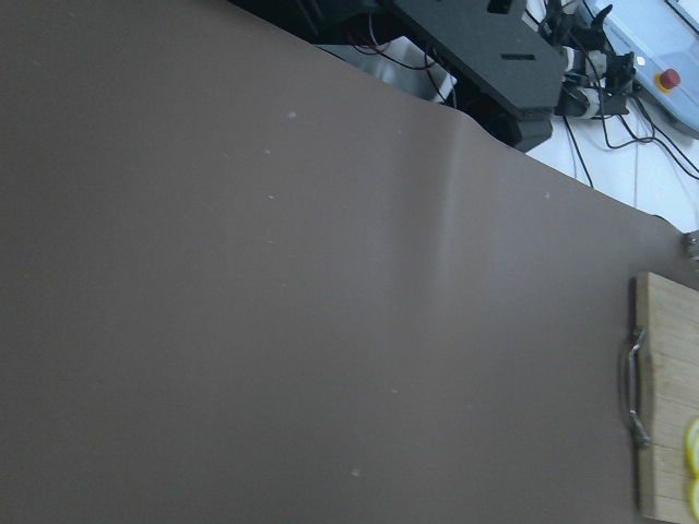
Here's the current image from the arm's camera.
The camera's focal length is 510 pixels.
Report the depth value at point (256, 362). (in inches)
14.8 in
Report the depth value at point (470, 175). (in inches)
19.5 in
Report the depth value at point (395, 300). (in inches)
16.9 in
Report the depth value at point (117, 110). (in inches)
15.4 in
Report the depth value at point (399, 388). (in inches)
16.1 in
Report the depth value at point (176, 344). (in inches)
14.2 in
